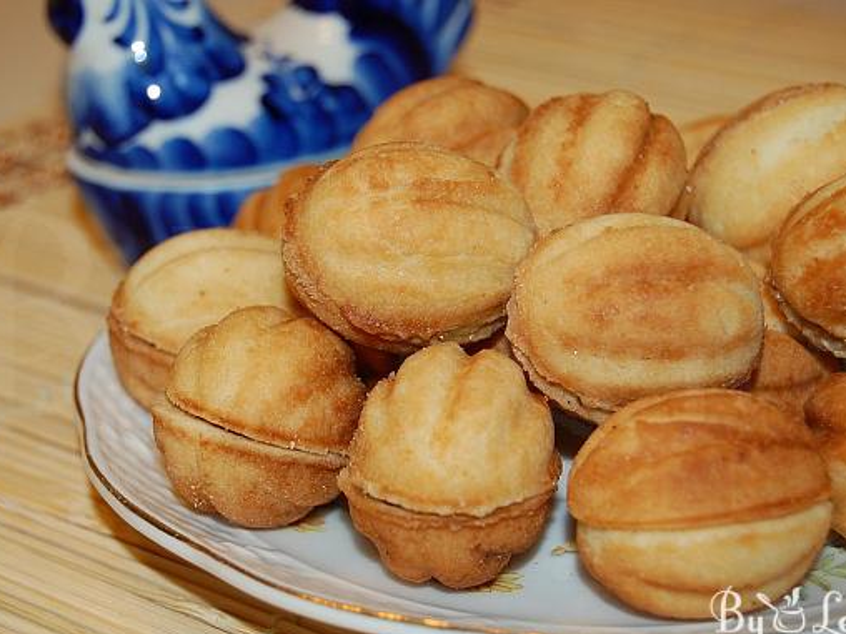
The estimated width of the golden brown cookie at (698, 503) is 1.4 in.
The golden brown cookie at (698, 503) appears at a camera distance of 11.2 in.
